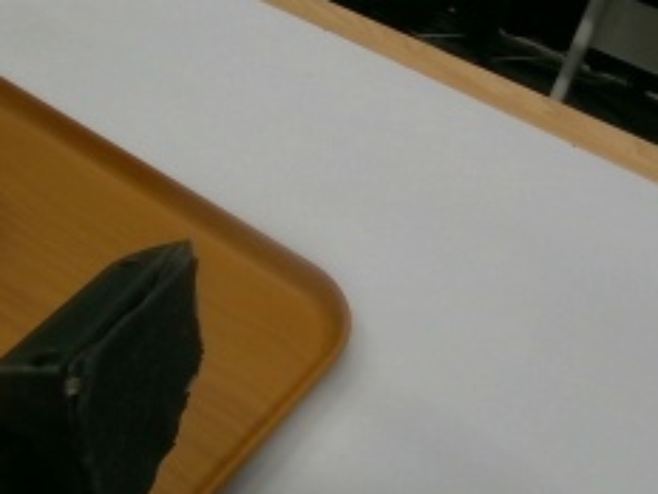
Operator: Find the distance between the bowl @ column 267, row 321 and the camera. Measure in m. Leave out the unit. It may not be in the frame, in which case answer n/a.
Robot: n/a
Operator: Point to the tray, then give the depth in m. It may not be in the frame, in which case answer n/a.
Robot: column 242, row 279, 0.255 m
Operator: what is distance of pixel column 222, row 205 to the camera
Measure in m. Leave out the unit.
Robot: 0.293
Operator: What's the range from the camera to pixel column 528, row 239, in m? Leave out the unit.
Robot: 0.309
